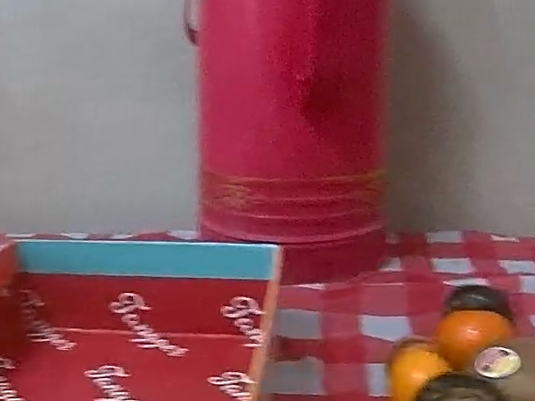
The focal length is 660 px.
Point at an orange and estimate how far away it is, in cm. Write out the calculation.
Position in the image: (414, 361)
Edges: (389, 394), (432, 347)
Size in the image = sqrt((432 - 389)^2 + (394 - 347)^2) = 64 px
True size: about 3.1 cm
Distance from the camera = focal length * true size / size in the image = 660 * 3.1 / 64 = 32.0 cm
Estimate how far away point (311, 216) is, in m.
0.454
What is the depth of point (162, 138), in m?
0.590
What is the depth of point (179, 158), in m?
0.596
